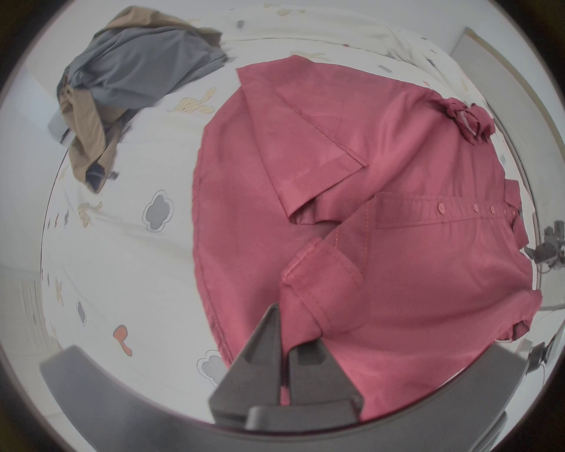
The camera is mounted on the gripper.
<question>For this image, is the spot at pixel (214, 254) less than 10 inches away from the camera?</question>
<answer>Yes.</answer>
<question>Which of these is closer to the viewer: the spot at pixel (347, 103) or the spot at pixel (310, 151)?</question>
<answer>The spot at pixel (310, 151) is nearer the lens.</answer>
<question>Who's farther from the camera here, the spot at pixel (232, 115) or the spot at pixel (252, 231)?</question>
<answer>The spot at pixel (232, 115) lies farther out.</answer>
